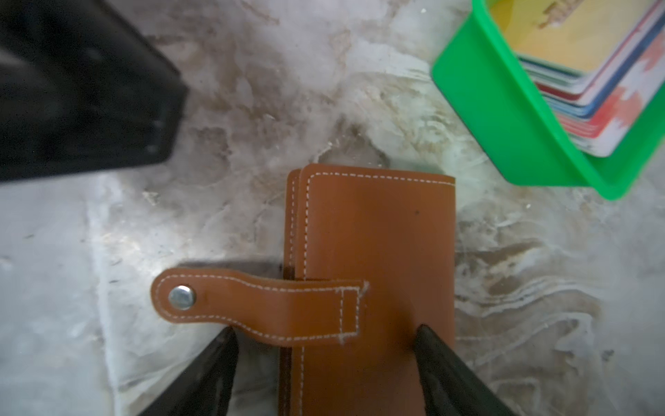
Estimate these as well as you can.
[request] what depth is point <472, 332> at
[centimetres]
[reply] 11.9 centimetres
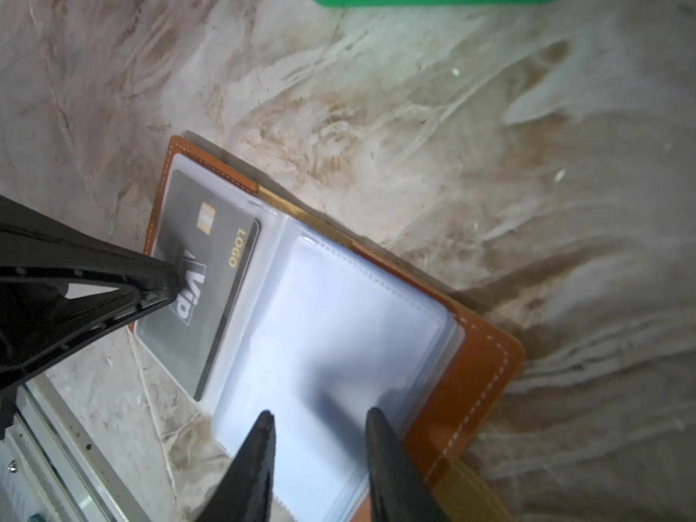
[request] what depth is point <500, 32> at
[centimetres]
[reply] 8.6 centimetres
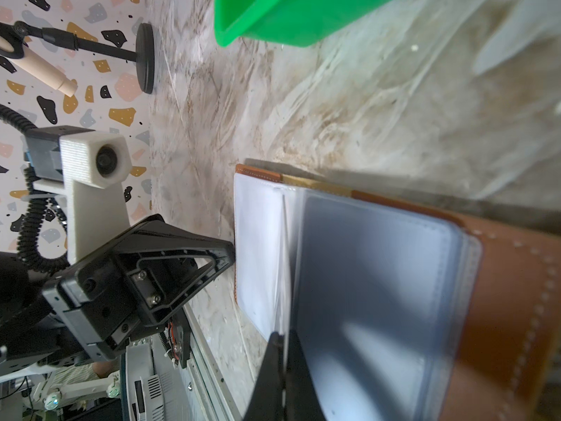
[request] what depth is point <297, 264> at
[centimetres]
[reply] 11.4 centimetres
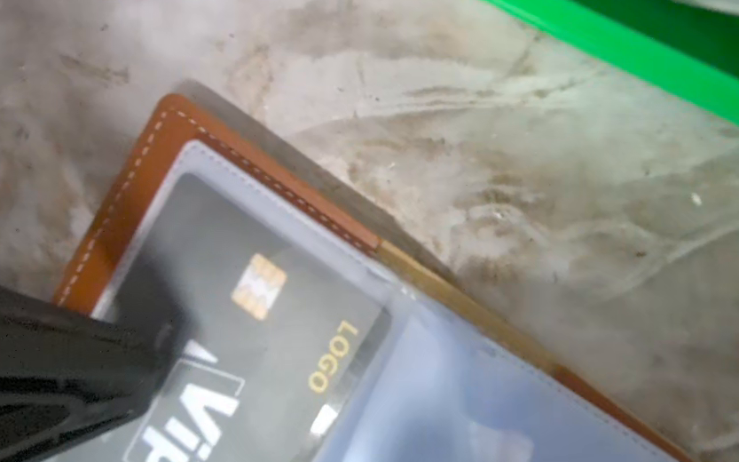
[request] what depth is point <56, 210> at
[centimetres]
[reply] 14.9 centimetres
